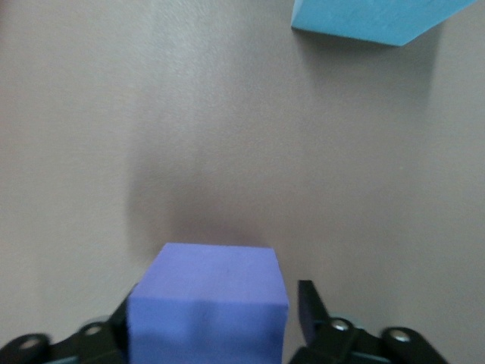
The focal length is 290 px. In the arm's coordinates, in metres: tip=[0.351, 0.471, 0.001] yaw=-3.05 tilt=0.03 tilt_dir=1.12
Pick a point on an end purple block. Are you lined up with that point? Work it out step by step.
End purple block: at (206, 299)
Where the gripper would land: (225, 287)
Error right in the picture ≈ -0.001 m
Error up in the picture ≈ 0.028 m (measured parallel to the ground, though from here the point appears below the landing spot)
Picture right, in the arm's axes = (cos(yaw), sin(yaw)) = (cos(-3.05), sin(-3.05)) = (-0.996, -0.091)
Picture up, in the arm's axes = (-sin(yaw), cos(yaw)) = (0.091, -0.996)
Move = error right × picture right + error up × picture up = -0.001 × (-0.996, -0.091) + 0.028 × (0.091, -0.996) = (0.004, -0.028) m
Target = tip + move = (0.351, 0.471) + (0.004, -0.028) = (0.355, 0.443) m
Length of the move = √(0.004² + (-0.028)²) = 0.028 m
Lined up (within 0.02 m)? 0.028 ≥ 0.02, so no
